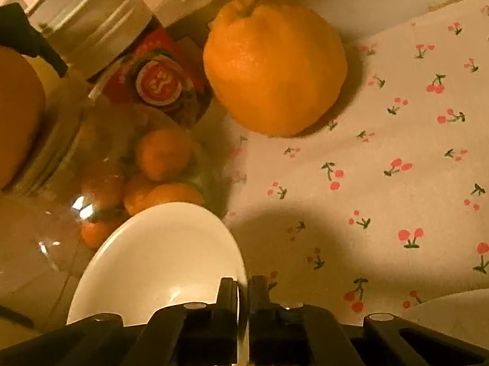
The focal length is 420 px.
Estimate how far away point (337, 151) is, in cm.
25.9
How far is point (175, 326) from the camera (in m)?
0.087
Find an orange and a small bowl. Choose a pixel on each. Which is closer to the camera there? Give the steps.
Orange: at (274, 61), depth ≈ 23.7 cm
Small bowl: at (173, 253), depth ≈ 19.7 cm
Compare the depths: 19.7 < 23.7
Closer: small bowl
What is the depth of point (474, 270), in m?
0.172
